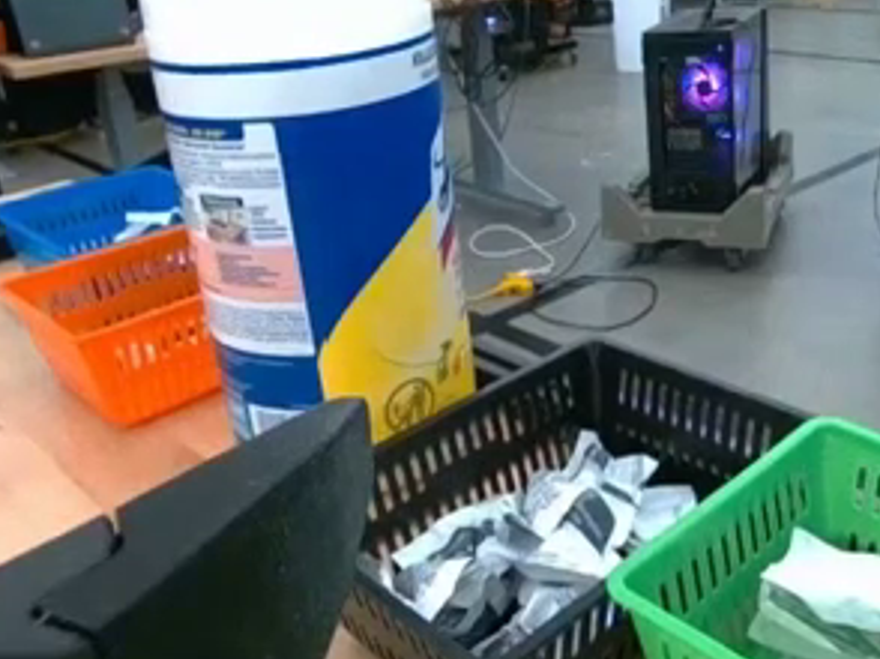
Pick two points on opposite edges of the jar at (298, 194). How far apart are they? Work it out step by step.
Physical size ≈ 10.0 cm
Edges: (183, 215), (445, 168)
Size in the image = sqrt((445 - 183)^2 + (215 - 168)^2) = 266 px
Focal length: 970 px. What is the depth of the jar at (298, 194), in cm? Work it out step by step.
Distance from the camera = focal length * physical size / size in the image = 970 * 10.0 / 266 = 36.5 cm
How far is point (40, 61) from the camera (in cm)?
192.4
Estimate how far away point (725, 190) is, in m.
2.52
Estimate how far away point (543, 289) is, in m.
2.57
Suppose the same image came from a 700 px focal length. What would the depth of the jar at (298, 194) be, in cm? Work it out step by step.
Distance from the camera = focal length * physical size / size in the image = 700 * 10.0 / 266 = 26.3 cm
